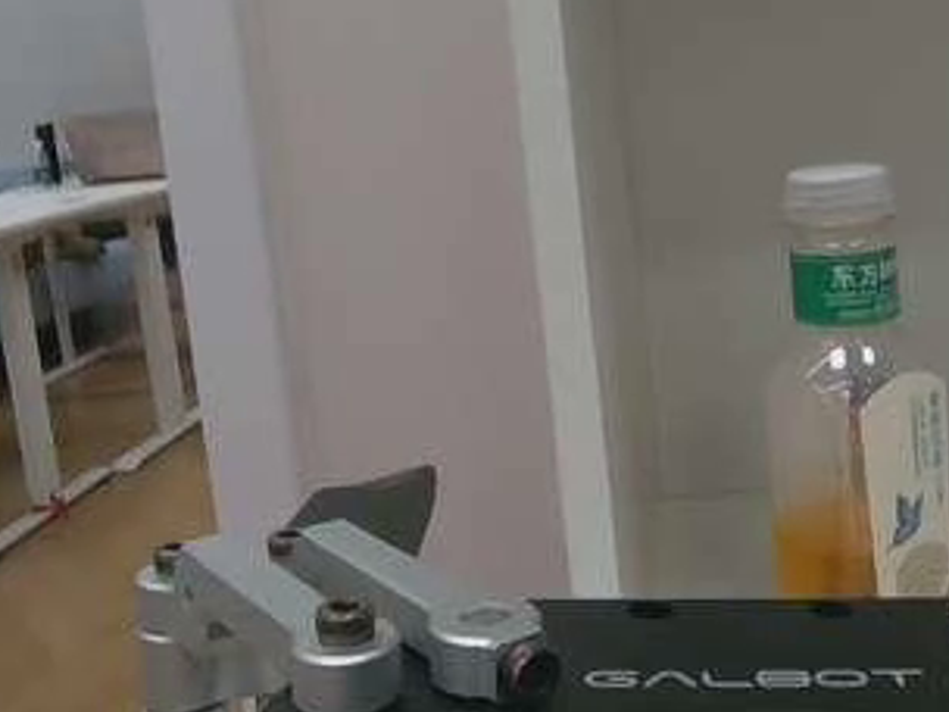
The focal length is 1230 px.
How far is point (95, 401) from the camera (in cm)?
393.6
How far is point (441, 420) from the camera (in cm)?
71.6
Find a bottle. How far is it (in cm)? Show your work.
Location: (856, 420)
Endpoints: (773, 384), (939, 379)
Apparent span = √((939 − 773)² + (384 − 379)²) = 166 px
Physical span ≈ 6.2 cm
Depth = focal length × physical span ÷ apparent span = 1230 × 6.2 ÷ 166 = 45.9 cm
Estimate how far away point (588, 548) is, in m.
0.453
